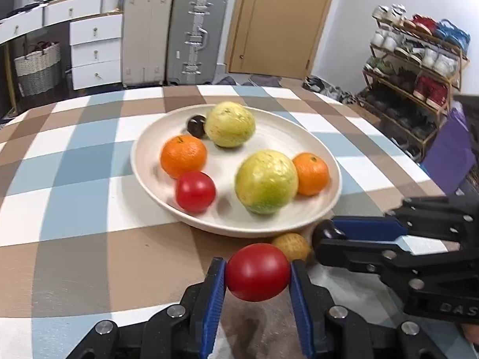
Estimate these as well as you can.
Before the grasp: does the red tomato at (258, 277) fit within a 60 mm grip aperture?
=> yep
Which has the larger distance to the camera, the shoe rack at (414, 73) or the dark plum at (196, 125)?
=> the shoe rack
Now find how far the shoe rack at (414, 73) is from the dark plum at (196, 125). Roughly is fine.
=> 172 cm
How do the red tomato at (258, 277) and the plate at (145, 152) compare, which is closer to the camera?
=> the red tomato
